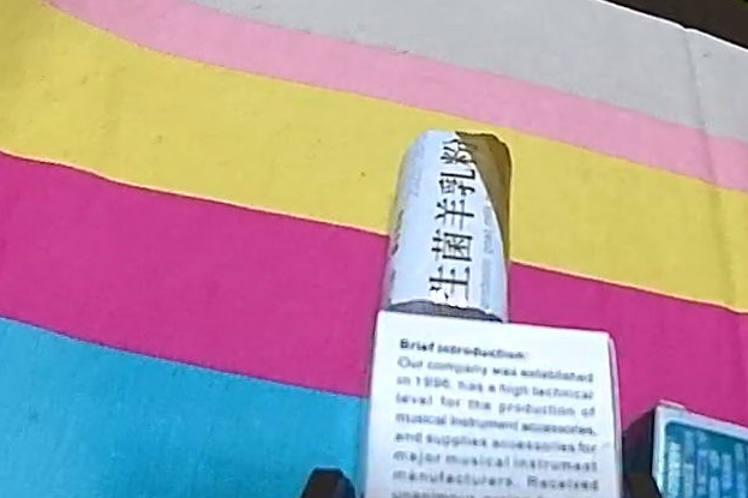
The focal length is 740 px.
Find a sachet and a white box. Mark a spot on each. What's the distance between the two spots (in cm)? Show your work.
Sachet: pixel (452, 235), depth ≈ 14.4 cm
White box: pixel (490, 447), depth ≈ 10.8 cm
Difference in the image plane ≈ 3.5 cm
Depth difference = 14.4 - 10.8 = 3.6 cm
Straight-line distance = √(difference in the image plane² + depth difference²) = √(3.5² + 3.6²) = 5.0 cm
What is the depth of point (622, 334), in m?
0.179
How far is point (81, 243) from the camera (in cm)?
15.0
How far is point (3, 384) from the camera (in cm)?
12.9
